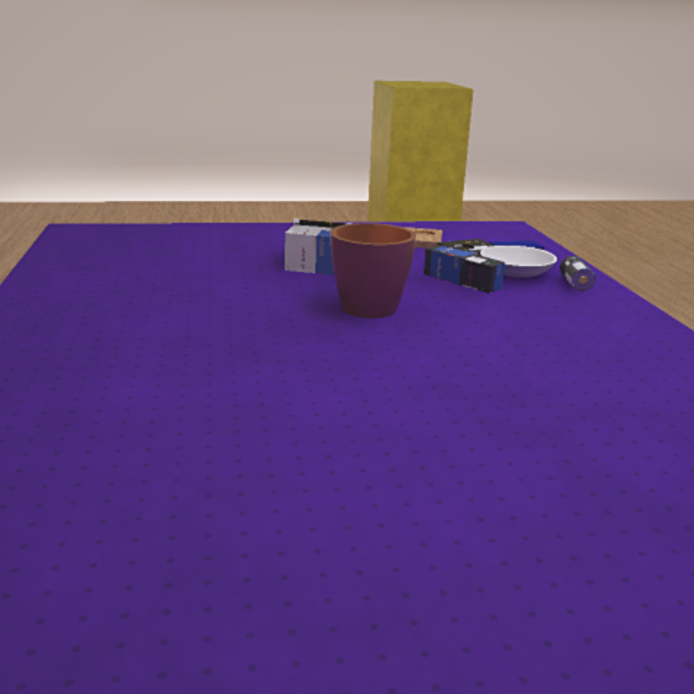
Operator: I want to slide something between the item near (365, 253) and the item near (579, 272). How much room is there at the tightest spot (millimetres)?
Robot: 200
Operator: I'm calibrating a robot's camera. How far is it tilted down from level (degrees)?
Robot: 23
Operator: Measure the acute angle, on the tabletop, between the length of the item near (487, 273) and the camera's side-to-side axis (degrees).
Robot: 44
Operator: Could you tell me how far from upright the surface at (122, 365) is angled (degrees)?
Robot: 90
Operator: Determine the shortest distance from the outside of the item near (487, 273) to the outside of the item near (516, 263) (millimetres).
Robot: 22
